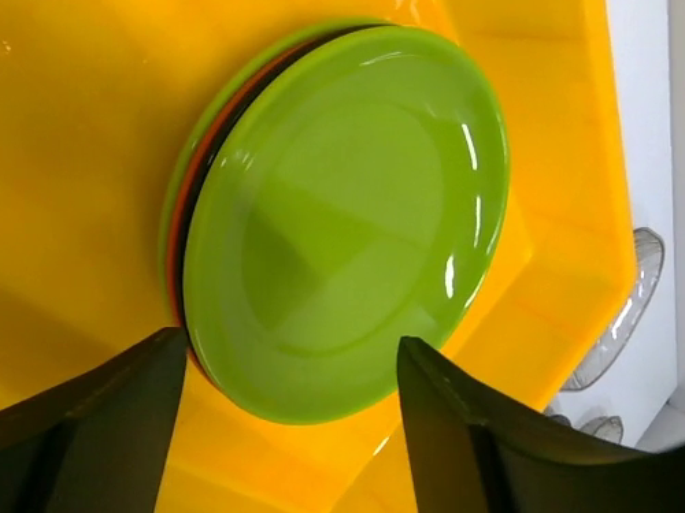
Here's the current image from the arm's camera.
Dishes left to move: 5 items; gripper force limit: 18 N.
Q1. What distance separates the top green plate @ (344, 223) from the camera? A rough figure will do.
A1. Around 20 cm

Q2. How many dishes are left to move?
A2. There are 5 items left to move.

Q3. How far off is the top green plate @ (344, 223) from pixel (303, 487)? A rough figure will do.
A3. Around 17 cm

Q4. distance from pixel (471, 151) to pixel (43, 264)? A rough figure will do.
A4. Around 16 cm

Q5. farther from camera: pixel (550, 48) or pixel (270, 220)?
A5. Pixel (550, 48)

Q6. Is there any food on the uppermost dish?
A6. No, the dish is empty.

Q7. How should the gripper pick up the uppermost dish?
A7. Grip it gently by the rim.

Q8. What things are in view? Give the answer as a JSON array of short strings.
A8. ["stack of plates", "yellow-orange bin", "two dark gripper fingers", "clear shiny objects outside the bin", "white surface"]

